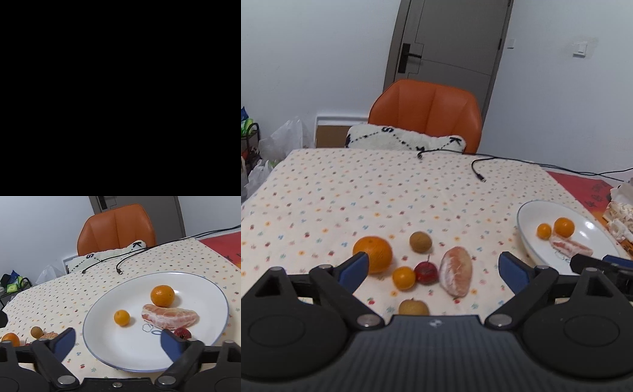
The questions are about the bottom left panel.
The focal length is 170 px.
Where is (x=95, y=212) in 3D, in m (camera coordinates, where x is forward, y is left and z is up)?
(1.575, 0.247, 0.817)

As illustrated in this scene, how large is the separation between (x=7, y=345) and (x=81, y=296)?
1.122 feet

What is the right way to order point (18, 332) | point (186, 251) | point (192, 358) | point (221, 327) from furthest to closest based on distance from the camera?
point (186, 251), point (18, 332), point (221, 327), point (192, 358)

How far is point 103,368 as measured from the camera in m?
0.214

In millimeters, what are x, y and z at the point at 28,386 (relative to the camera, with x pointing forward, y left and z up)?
(48, 33, -33)

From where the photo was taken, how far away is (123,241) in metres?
0.949

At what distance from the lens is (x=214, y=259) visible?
37.4 centimetres

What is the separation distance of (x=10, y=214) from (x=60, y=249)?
0.752 m

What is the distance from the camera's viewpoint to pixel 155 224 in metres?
1.678

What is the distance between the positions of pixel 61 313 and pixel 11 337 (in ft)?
0.420

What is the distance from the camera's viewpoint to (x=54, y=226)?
161.4 centimetres

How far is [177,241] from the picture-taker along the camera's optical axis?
1.816 ft

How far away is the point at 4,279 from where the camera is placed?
1690 millimetres

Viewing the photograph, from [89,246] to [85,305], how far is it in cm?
68.5

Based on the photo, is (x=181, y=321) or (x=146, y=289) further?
(x=146, y=289)

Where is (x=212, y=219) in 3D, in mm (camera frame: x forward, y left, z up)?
(1072, -703, 562)

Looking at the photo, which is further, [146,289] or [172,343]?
[146,289]

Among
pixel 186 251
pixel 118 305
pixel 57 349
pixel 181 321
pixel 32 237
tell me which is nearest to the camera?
pixel 57 349

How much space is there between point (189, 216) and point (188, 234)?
0.227 metres

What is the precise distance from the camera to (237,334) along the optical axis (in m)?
0.187

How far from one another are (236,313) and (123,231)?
83.1cm

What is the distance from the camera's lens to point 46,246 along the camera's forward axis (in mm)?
1714
